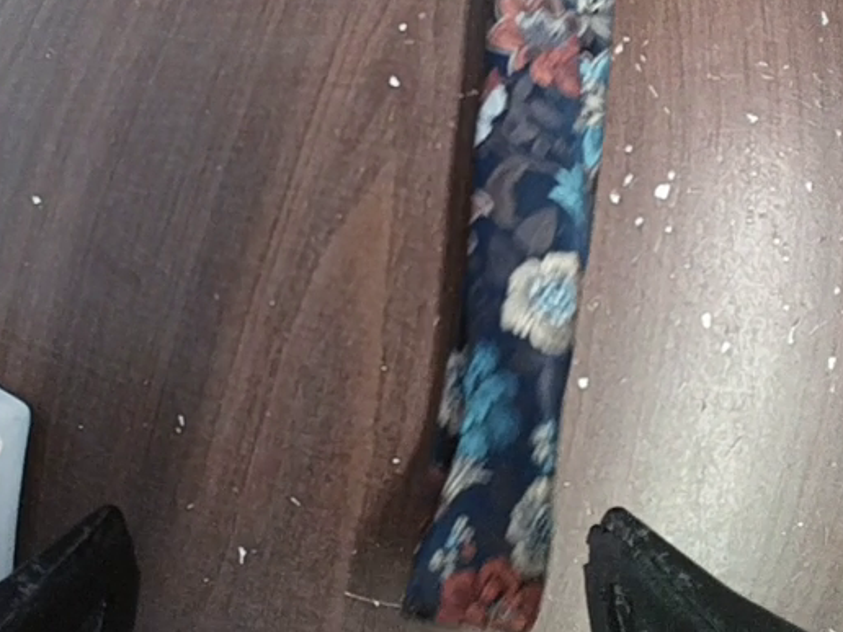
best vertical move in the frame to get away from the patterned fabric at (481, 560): up
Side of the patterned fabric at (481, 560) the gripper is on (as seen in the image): left
